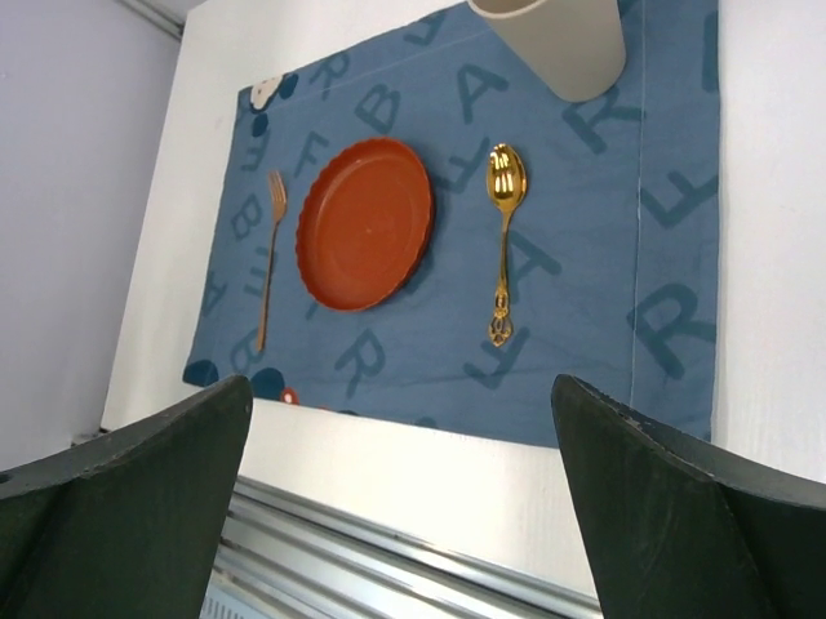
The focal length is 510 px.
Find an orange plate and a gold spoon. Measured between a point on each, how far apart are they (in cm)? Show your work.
Orange plate: at (365, 222), depth ~ 51.1 cm
Gold spoon: at (506, 170), depth ~ 41.1 cm
Offset in the image plane ~ 12.6 cm
Depth offset = 51.1 - 41.1 = 10.0 cm
Total distance = sqrt(offset in the image plane**2 + depth offset**2) = sqrt(12.6**2 + 10.0**2) = 16.1 cm
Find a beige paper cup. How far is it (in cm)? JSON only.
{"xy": [569, 39], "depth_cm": 32.6}
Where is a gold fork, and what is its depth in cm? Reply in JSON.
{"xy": [276, 186], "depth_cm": 60.8}
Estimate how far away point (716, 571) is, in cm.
7.1
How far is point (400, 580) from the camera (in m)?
0.417
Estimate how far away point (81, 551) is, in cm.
7.2
